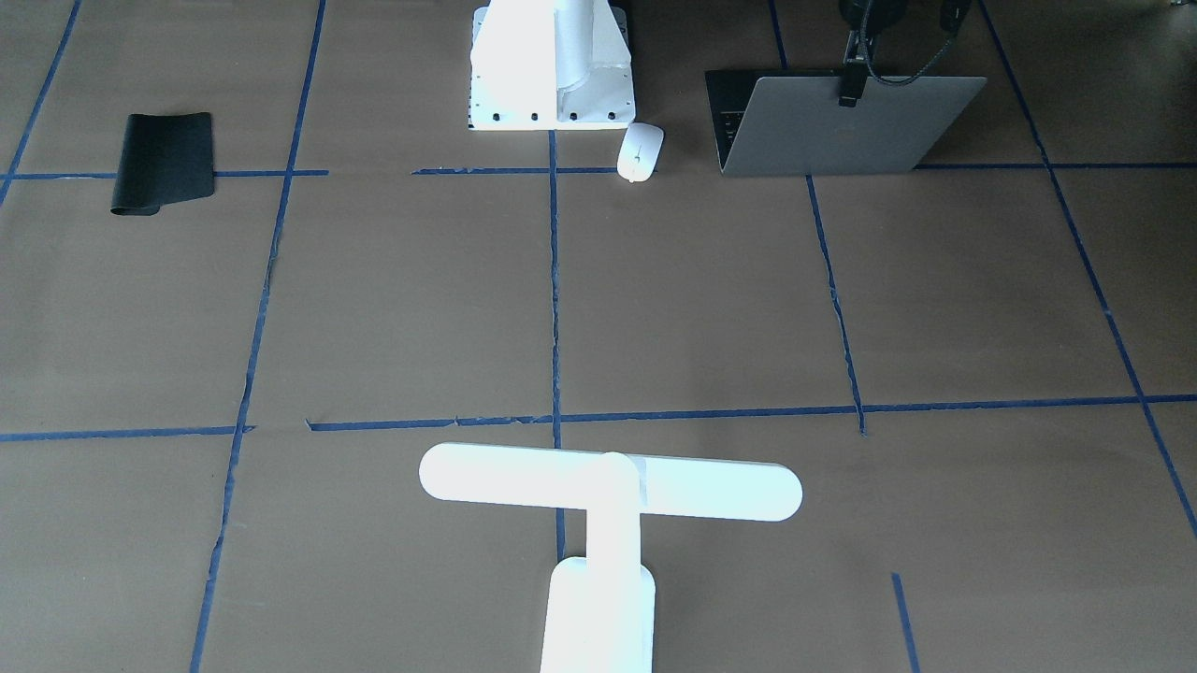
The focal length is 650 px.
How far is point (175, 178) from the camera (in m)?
0.96
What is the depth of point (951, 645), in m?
0.75
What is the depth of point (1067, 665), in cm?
74.3
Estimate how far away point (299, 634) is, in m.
0.72
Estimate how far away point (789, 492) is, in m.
0.46
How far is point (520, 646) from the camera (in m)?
0.73
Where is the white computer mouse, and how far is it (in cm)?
(640, 149), 99.2 cm
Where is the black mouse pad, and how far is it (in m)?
(165, 158), 0.978 m
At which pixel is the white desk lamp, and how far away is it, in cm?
(599, 609), 42.3 cm
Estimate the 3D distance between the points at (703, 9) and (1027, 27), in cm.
60.1
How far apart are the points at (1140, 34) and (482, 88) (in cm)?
120.8
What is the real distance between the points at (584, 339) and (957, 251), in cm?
57.9
